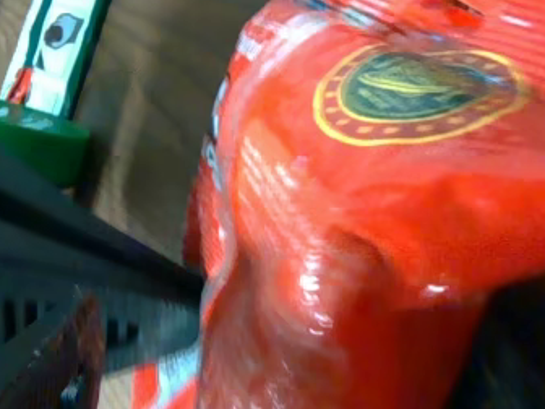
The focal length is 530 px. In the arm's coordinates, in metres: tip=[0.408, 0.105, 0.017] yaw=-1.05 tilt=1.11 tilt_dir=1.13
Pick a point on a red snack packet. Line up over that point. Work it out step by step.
Red snack packet: at (500, 103)
Where the gripper would land: (258, 327)
Gap right in the picture ≈ 0.044 m
Gap up in the picture ≈ 0.034 m
Picture right, in the arm's axes = (cos(yaw), sin(yaw)) = (cos(-1.05), sin(-1.05)) = (0.498, -0.867)
Picture up, in the arm's axes = (-sin(yaw), cos(yaw)) = (0.867, 0.498)
Move = gap right × picture right + gap up × picture up = 0.044 × (0.498, -0.867) + 0.034 × (0.867, 0.498) = (0.051, -0.021) m
Target = tip + move = (0.408, 0.105) + (0.051, -0.021) = (0.459, 0.084) m
Distance to move = √(0.051² + (-0.021)²) = 0.055 m
Already lined up (within 0.02 m)? 0.055 ≥ 0.02, so no
